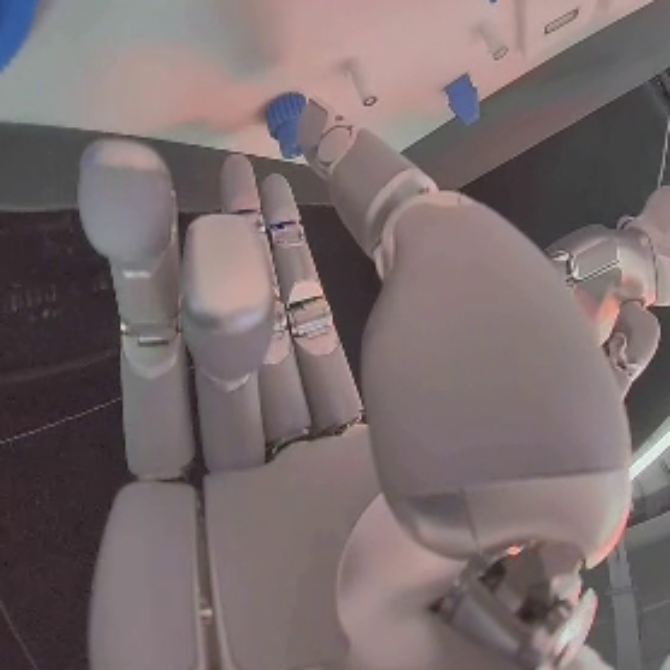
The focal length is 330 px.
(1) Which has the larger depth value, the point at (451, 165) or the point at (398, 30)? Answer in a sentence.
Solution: The point at (451, 165) is further away.
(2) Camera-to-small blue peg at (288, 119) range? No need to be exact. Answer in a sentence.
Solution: The small blue peg at (288, 119) sits about 13 cm away.
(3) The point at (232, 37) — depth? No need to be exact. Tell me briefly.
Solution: About 9 cm from the camera.
